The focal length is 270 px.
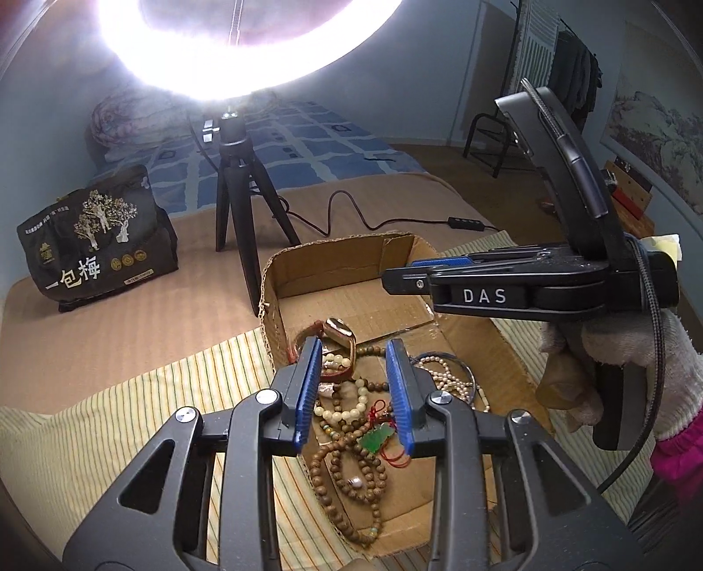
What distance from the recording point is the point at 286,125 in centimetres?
80.4

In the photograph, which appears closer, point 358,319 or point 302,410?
point 302,410

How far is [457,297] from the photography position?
10.7cm

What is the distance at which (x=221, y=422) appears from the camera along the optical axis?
0.07m

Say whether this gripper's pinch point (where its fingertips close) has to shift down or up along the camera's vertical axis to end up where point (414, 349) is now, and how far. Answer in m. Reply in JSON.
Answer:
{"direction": "down", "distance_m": 0.035}

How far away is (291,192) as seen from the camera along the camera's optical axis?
44.3 cm

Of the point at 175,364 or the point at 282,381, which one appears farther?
the point at 175,364

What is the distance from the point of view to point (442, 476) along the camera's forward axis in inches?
2.01

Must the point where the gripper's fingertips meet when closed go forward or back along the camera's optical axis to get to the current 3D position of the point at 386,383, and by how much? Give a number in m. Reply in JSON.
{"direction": "forward", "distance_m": 0.090}

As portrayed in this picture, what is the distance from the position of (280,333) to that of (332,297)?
0.249 feet

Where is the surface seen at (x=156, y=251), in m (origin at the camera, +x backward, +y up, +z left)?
(-0.261, 0.031, 0.233)

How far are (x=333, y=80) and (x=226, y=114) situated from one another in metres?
1.38

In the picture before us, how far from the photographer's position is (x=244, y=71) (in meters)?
0.15

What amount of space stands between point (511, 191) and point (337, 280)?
1586 mm

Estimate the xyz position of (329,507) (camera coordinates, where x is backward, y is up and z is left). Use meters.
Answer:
(-0.103, -0.121, 0.012)

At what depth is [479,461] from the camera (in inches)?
1.95

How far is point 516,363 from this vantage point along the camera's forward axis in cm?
18.2

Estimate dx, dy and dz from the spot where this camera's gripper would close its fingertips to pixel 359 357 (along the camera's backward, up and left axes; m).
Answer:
(-0.109, -0.039, -0.006)

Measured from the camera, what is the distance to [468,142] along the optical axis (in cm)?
159.7

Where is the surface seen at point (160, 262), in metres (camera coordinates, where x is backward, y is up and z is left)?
(-0.273, 0.019, 0.236)

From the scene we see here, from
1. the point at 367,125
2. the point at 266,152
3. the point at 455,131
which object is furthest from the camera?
the point at 455,131

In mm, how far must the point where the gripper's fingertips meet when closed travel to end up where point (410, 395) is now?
54

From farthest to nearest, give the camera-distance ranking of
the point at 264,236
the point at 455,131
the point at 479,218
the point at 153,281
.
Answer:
the point at 455,131 > the point at 479,218 > the point at 264,236 > the point at 153,281

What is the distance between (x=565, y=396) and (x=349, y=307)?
213mm

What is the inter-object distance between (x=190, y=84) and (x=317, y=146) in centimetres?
55.8

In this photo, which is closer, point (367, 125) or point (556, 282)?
point (556, 282)

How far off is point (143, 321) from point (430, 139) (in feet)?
6.60
